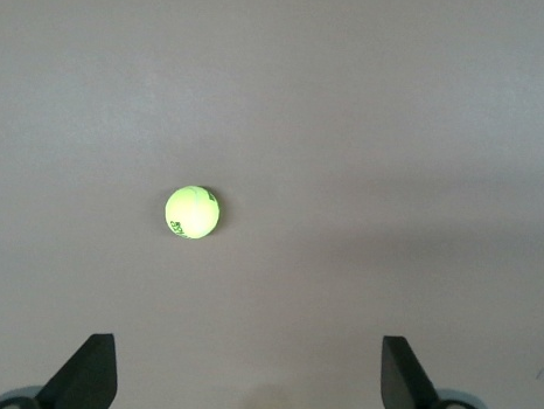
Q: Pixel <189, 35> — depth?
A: 23.2 inches.
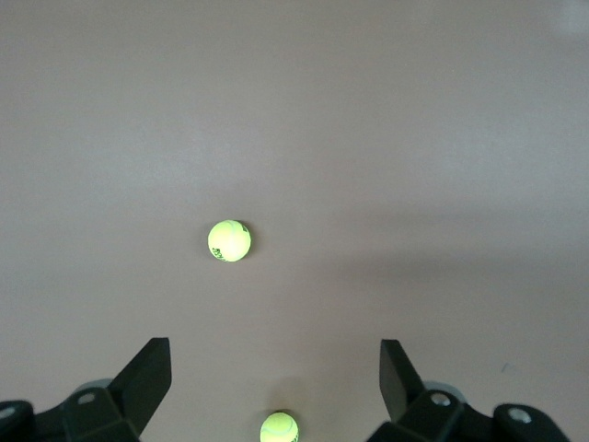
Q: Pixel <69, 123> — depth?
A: 23.5 inches.
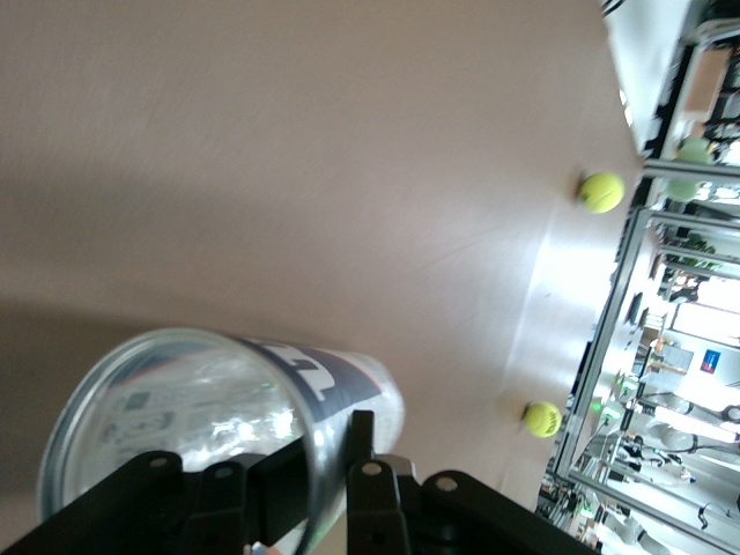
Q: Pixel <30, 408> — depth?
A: 6.9 inches.
